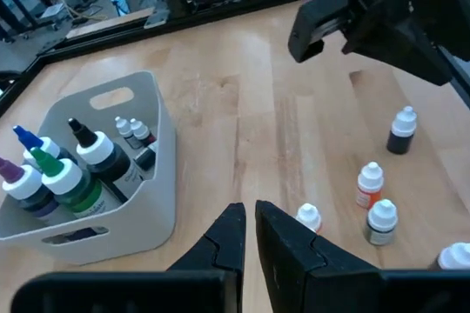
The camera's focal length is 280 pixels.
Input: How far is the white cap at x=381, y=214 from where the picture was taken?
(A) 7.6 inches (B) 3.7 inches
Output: (A)
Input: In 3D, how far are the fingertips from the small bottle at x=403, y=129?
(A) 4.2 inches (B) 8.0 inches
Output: (B)
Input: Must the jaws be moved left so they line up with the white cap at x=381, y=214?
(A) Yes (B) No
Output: (B)
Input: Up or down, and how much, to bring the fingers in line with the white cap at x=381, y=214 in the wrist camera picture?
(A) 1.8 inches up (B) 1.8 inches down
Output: (B)
